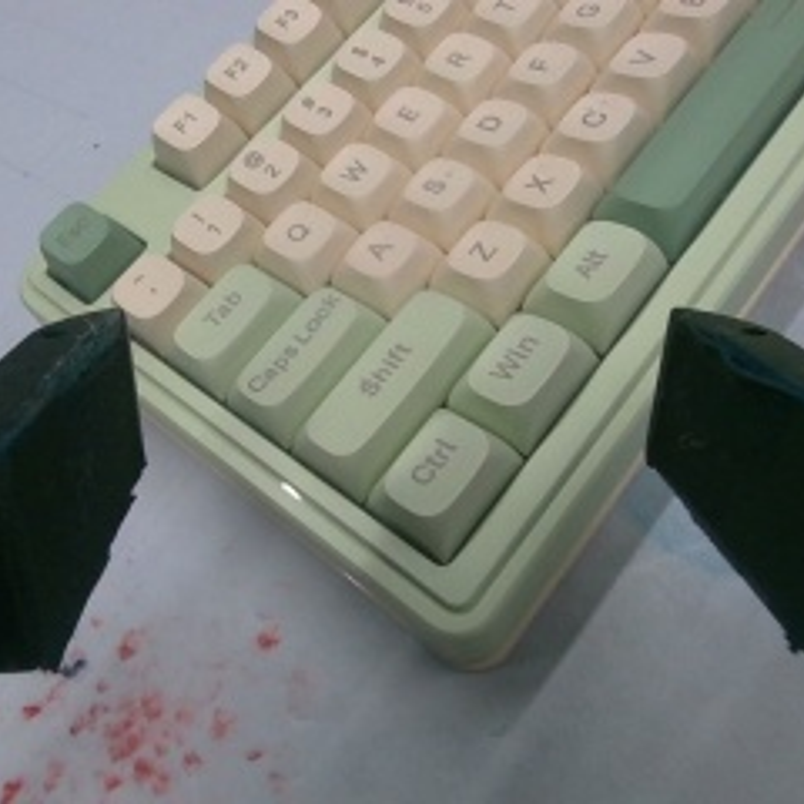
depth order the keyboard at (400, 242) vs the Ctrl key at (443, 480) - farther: keyboard
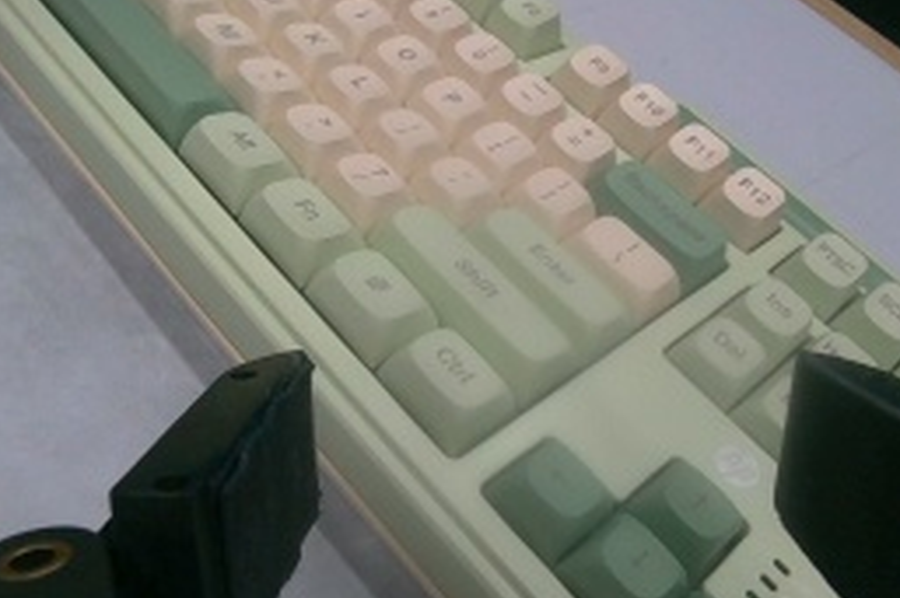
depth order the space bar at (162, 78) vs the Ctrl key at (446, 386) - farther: space bar
